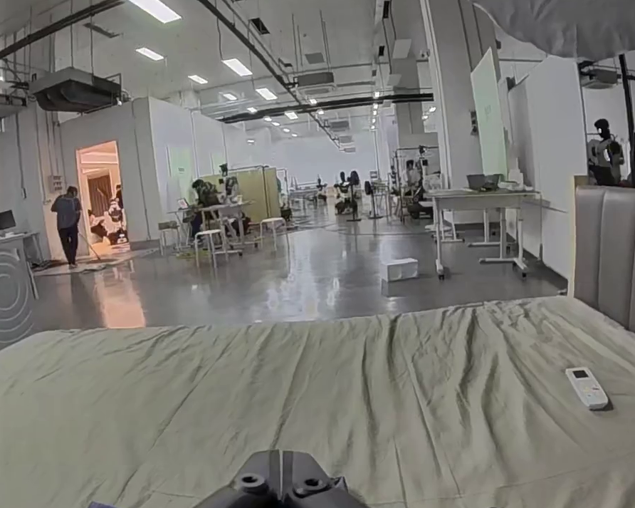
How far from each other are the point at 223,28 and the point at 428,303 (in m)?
6.712

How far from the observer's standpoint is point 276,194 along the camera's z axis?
292.51 inches

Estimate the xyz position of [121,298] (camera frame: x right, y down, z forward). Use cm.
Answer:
(-210.5, 45.7, 398.6)

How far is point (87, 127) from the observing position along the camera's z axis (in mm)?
7088

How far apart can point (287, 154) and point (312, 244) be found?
264.6 cm

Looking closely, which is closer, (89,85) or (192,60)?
(89,85)

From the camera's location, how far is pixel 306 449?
589 mm

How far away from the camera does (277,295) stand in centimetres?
355.5

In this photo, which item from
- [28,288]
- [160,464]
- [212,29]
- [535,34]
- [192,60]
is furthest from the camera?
[192,60]

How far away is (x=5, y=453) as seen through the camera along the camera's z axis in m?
0.545

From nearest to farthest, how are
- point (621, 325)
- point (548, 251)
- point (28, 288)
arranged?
point (621, 325), point (28, 288), point (548, 251)

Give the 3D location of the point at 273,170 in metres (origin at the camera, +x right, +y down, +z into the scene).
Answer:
(-0.814, -1.586, 7.542)

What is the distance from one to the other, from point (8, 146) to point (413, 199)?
8.249 m

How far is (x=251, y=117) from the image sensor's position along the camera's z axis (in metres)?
7.826

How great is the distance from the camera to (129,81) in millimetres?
7369

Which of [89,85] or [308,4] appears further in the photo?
[308,4]

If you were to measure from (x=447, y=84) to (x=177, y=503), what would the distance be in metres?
6.391

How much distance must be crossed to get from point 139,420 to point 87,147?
8.126 meters

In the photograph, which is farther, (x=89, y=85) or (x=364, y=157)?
(x=364, y=157)

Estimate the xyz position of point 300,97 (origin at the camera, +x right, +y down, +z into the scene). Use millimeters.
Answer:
(-304, -3220, 7934)

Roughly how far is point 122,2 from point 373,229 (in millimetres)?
5173

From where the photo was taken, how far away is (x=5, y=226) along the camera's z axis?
611.5 centimetres

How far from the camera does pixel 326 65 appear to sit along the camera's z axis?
26.958 ft
